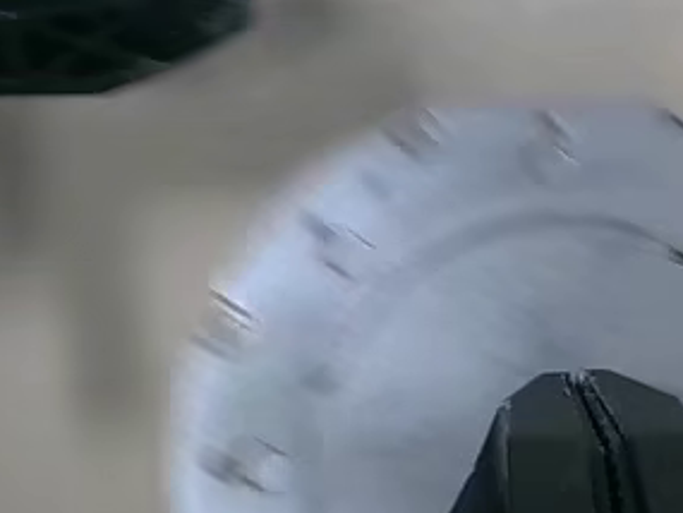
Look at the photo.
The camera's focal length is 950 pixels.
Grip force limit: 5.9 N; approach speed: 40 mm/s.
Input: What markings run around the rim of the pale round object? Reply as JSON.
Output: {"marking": "spaced dents or holes"}
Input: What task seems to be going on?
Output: Approaching a round, pale part
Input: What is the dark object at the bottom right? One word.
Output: Gripper
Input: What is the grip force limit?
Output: The grip force limit is 5.9 N.
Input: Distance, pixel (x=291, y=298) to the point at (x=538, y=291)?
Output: It comes to 0.029 m.
